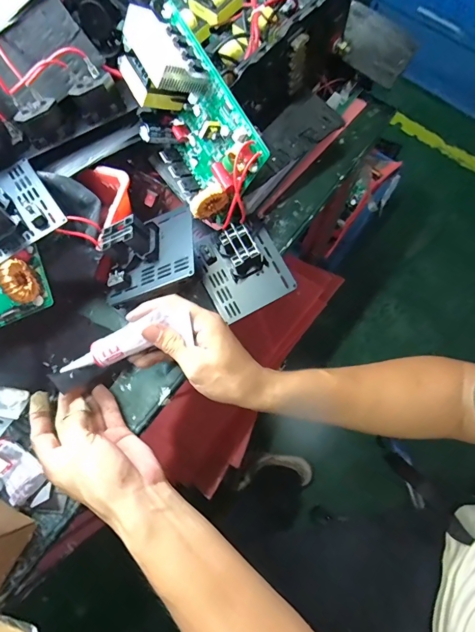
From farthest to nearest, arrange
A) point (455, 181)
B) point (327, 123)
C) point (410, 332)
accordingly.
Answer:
point (455, 181)
point (410, 332)
point (327, 123)

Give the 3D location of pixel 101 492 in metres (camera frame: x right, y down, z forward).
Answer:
(-0.105, 0.137, 0.291)

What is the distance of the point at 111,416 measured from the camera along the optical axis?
1.204 feet

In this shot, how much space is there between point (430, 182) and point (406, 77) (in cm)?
44.1

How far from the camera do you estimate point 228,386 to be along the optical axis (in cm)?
32.9

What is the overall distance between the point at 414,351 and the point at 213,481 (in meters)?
0.75

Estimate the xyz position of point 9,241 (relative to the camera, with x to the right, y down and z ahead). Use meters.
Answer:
(-0.200, -0.065, 0.331)

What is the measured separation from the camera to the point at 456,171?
1.34m

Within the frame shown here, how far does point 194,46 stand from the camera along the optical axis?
13.64 inches

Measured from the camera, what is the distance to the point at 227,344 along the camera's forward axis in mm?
335

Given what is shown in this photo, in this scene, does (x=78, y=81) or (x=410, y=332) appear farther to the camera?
(x=410, y=332)

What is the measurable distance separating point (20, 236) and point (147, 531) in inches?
10.57

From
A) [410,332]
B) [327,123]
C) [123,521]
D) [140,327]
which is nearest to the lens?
[123,521]

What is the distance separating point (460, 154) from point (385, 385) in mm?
1315

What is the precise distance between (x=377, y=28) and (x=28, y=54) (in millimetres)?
380

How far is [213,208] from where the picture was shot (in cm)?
36.8

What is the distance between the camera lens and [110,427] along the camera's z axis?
363mm

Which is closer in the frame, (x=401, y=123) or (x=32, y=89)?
(x=32, y=89)

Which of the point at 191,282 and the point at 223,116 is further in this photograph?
the point at 191,282

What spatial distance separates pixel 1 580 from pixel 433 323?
3.907 ft

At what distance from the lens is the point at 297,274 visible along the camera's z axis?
0.86 m

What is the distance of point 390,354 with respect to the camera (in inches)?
46.50

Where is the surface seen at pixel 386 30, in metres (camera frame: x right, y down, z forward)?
(0.173, -0.333, 0.439)
